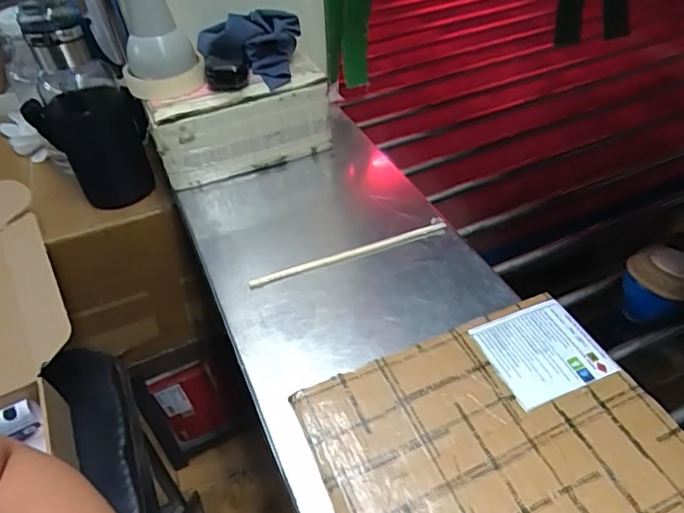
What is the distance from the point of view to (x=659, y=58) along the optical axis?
862mm

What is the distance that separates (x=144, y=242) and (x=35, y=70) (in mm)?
243

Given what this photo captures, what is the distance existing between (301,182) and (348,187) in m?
0.060

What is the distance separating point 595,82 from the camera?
833 mm

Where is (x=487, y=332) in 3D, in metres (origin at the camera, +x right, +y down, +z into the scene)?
(0.114, 0.059, 0.395)

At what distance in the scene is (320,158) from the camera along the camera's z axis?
60.9 cm

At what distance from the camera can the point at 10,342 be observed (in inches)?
22.55

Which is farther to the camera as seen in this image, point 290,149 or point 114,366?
point 114,366

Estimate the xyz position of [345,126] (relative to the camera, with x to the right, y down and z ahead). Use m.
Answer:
(0.005, -0.175, 0.677)

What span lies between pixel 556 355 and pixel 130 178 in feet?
1.839

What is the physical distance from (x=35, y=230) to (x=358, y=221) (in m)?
0.399

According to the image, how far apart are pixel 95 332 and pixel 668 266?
740mm

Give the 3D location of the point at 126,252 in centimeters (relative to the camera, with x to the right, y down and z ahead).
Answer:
(-29.6, -0.5, 69.4)

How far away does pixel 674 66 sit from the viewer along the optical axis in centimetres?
85.3

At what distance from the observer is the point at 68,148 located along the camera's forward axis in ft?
2.110

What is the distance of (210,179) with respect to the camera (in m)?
0.564

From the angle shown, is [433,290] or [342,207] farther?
[342,207]

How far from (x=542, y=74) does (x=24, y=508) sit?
88.7cm

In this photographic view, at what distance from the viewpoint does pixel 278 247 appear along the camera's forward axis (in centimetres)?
64.7

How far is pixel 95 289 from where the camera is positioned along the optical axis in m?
0.710

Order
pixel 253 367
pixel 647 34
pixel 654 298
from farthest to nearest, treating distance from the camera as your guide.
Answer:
pixel 647 34, pixel 654 298, pixel 253 367

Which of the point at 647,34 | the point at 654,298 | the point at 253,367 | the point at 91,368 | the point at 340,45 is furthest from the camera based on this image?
the point at 647,34

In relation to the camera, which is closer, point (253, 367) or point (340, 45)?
point (253, 367)
